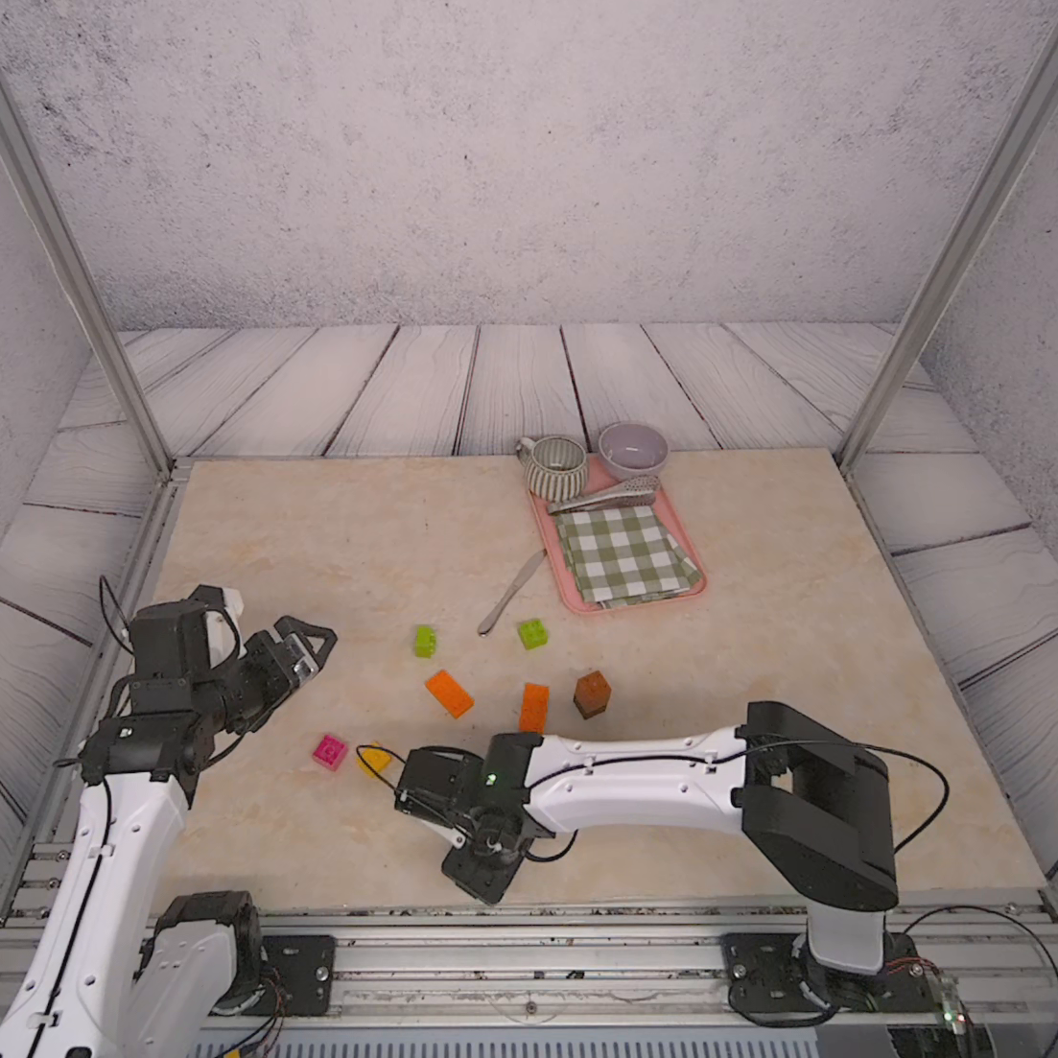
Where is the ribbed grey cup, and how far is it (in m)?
(557, 467), 1.129 m
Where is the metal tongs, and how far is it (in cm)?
(635, 492), 112.8 cm
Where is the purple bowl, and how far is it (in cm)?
(635, 451), 120.4 cm
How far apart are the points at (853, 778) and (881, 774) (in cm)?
3.3
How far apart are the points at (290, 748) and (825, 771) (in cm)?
64.1
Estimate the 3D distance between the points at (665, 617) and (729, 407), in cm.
40.0
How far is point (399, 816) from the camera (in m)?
0.857
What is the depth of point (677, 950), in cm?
76.8
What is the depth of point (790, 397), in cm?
118.4
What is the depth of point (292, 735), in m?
0.921
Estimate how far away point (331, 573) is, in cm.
109.2
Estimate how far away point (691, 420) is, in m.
1.225
